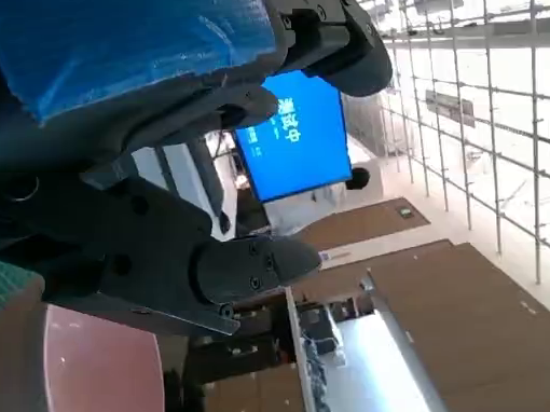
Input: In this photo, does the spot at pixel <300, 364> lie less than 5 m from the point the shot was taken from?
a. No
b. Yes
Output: b
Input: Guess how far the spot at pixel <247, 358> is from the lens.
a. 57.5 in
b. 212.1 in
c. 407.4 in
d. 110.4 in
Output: d
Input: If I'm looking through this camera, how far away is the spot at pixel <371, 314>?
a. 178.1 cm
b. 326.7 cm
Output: b
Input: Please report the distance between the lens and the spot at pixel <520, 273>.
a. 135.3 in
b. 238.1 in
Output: a
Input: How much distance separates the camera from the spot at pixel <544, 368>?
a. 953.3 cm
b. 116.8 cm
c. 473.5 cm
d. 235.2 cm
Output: d
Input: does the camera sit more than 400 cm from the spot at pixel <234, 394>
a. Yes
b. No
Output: b
